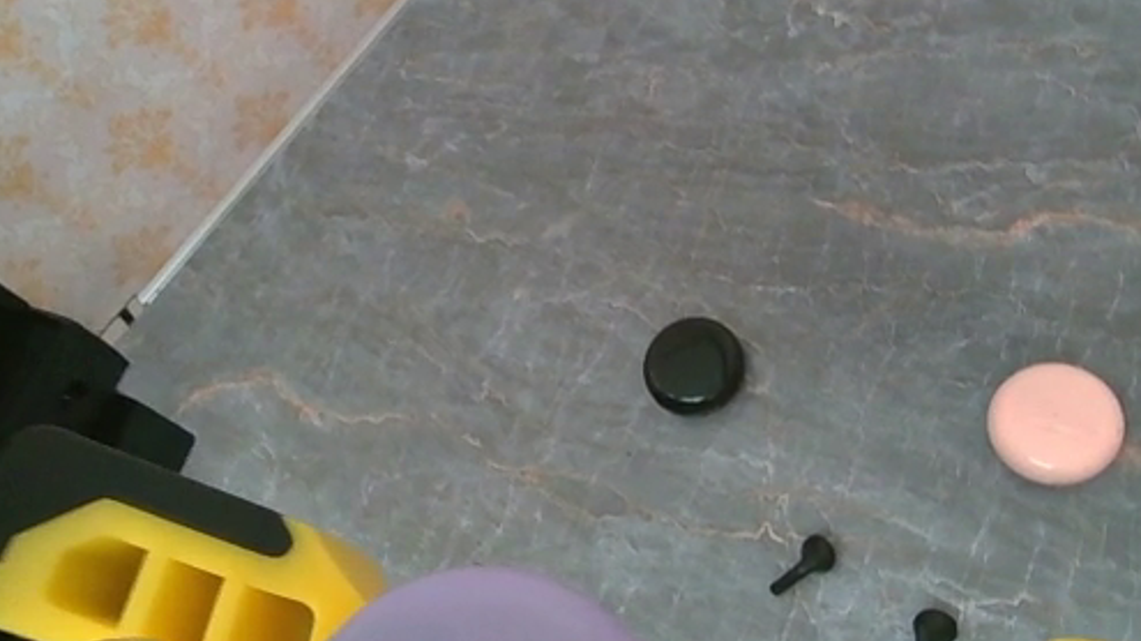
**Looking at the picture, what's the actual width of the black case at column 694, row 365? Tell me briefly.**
About 4.8 cm.

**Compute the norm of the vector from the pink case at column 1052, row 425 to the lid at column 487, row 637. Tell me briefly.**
Looks like 31.1 cm.

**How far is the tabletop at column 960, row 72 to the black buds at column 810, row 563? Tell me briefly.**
Straight line: 25.9 cm.

